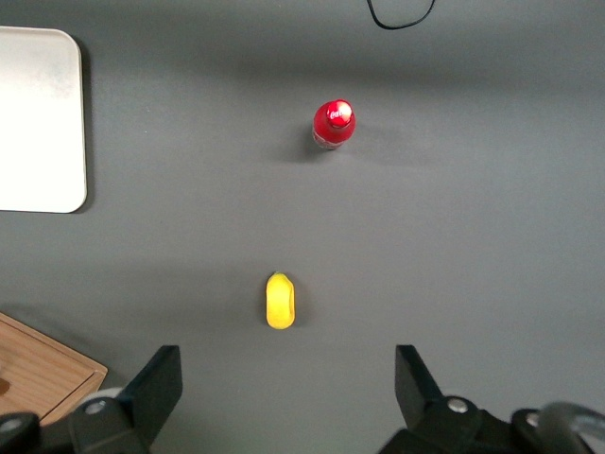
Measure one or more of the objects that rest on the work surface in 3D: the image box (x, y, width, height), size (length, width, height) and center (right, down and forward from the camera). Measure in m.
1. red bottle: [313, 99, 42, 50]; [0.045, 0.044, 0.177]; [0.034, -0.123, 0.471] m
2. yellow plastic object: [267, 272, 28, 57]; [0.078, 0.040, 0.047]; [-0.033, 0.113, 0.569] m

